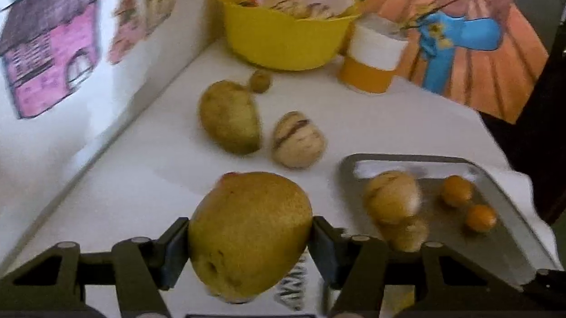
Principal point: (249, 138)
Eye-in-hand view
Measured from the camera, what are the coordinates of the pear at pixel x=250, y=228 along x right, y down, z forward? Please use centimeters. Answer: 0.1, 3.2, 12.5
